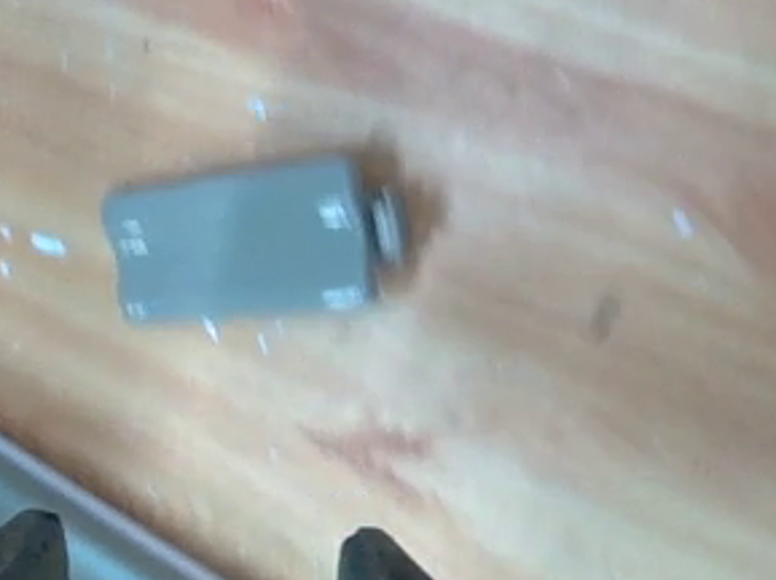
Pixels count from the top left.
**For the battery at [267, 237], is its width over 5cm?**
no

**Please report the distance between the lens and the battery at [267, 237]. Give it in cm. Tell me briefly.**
Around 18.5cm.

